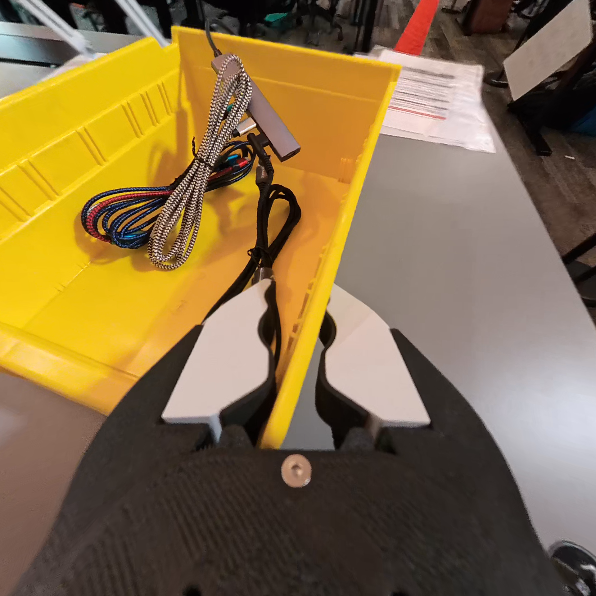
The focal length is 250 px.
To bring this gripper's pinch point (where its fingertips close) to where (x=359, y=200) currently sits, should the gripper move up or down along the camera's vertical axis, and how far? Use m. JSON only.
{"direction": "up", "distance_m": 0.099}

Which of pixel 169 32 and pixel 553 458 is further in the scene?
pixel 169 32

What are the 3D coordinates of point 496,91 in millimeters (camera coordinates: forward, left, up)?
(2109, -1677, 1745)

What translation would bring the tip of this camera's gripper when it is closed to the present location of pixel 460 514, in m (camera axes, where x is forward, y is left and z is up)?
(-0.101, -0.029, -0.046)

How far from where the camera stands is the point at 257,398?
7.0 centimetres

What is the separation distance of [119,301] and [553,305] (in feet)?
1.17

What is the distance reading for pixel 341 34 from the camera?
2.61 meters

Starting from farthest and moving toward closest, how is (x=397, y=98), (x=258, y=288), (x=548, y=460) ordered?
(x=397, y=98)
(x=548, y=460)
(x=258, y=288)

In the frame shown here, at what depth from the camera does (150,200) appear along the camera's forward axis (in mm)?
204

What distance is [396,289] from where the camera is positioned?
8.52 inches

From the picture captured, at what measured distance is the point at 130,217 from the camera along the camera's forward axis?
0.21 meters

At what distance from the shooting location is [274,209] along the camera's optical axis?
0.825ft

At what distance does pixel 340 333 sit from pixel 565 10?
270.9 cm

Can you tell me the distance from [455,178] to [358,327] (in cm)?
30.1

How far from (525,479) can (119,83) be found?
15.56 inches

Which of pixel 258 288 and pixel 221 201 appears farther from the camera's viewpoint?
pixel 221 201

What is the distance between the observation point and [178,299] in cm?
19.8

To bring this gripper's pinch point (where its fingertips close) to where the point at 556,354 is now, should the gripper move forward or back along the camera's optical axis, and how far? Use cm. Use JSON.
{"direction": "forward", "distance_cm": 4.5}

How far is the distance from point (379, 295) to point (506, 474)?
0.17m

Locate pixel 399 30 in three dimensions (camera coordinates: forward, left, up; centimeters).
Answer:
(286.7, -116.6, 307.0)

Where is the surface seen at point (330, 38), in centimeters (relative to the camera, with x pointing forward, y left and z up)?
(262.5, -34.1, 272.6)

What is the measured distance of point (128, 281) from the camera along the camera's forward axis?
203 mm

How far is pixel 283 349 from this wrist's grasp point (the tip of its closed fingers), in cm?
5.7

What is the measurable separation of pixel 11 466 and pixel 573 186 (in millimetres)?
2351

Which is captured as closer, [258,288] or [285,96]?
[258,288]

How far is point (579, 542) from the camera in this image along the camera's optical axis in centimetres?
13.6

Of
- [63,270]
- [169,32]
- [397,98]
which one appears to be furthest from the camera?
[169,32]
